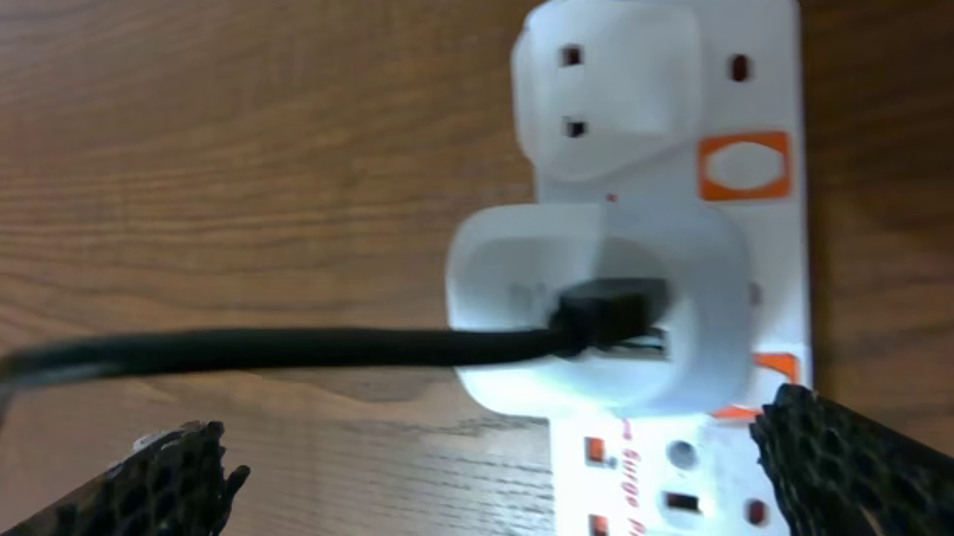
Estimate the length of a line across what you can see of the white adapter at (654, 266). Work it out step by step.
Real size ≈ 8.7 cm
Opposite edges: (447, 273), (804, 262)
Apparent size = sqrt((804 - 447)^2 + (273 - 262)^2) = 357 px
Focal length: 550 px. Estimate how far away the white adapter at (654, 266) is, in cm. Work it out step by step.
Depth = focal length * real size / apparent size = 550 * 8.7 / 357 = 13.4 cm
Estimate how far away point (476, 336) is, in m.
0.067
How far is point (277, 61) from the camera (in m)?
0.225
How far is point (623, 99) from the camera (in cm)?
13.9
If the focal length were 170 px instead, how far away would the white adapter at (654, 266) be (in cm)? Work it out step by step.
Depth = focal length * real size / apparent size = 170 * 8.7 / 357 = 4.1 cm
